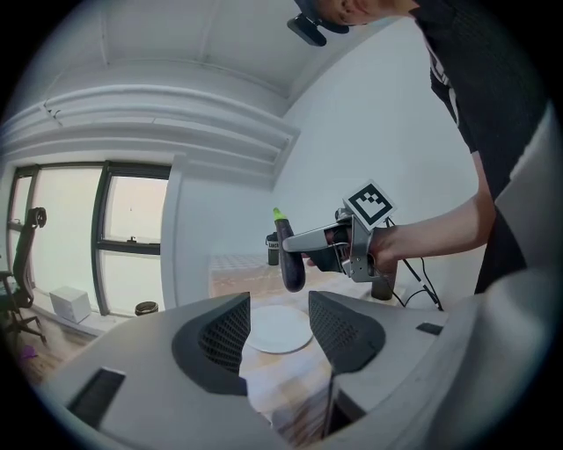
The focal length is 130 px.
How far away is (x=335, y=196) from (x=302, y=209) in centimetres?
31.6

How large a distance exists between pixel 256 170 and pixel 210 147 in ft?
1.836

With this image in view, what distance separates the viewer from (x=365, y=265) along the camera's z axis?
0.177 meters

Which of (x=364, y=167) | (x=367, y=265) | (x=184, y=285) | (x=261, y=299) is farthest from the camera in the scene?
(x=184, y=285)

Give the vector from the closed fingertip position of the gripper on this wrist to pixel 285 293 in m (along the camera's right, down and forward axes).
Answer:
(0.006, 0.190, 0.328)

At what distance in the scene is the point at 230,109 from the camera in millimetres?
804

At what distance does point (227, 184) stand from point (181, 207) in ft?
1.649

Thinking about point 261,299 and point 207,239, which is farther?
point 207,239

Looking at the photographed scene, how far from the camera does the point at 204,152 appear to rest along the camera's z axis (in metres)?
1.153

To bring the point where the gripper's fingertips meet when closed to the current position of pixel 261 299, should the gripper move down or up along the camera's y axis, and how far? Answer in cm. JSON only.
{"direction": "down", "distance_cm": 18.4}

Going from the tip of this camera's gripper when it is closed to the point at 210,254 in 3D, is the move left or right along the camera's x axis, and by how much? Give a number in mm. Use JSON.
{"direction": "left", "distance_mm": 688}

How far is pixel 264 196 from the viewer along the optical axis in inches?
58.31

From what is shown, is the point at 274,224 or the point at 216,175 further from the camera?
the point at 274,224

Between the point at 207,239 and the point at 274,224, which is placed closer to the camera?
the point at 207,239

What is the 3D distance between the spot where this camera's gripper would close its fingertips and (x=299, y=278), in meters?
0.109

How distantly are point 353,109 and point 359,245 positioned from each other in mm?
961

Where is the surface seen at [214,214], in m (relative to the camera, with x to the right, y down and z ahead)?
(-0.653, -0.103, 1.203)

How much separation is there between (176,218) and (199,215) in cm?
21.4

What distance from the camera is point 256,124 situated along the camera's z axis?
1.013 metres

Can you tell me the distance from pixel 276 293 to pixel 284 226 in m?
0.300

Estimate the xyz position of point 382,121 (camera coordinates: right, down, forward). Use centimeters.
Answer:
(52.8, -54.1, 48.8)

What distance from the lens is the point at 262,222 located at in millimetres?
1459

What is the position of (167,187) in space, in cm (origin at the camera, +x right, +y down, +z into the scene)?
(-102.9, -33.5, 95.9)

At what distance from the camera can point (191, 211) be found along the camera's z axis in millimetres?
1095

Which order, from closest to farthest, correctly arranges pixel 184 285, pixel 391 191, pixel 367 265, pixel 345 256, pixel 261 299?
pixel 367 265 < pixel 345 256 < pixel 261 299 < pixel 391 191 < pixel 184 285

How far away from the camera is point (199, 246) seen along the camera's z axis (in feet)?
3.675

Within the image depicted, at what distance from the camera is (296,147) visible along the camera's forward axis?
1148 mm
